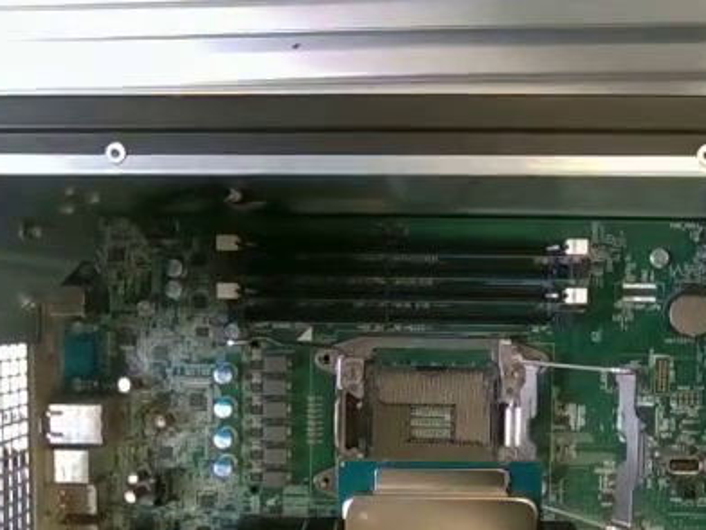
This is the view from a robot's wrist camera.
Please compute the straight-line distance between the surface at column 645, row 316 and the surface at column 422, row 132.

188 mm.

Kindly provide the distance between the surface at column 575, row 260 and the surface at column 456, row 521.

189 mm.

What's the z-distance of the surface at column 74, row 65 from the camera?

360 mm.

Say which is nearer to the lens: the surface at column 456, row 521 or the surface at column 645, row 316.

The surface at column 456, row 521.

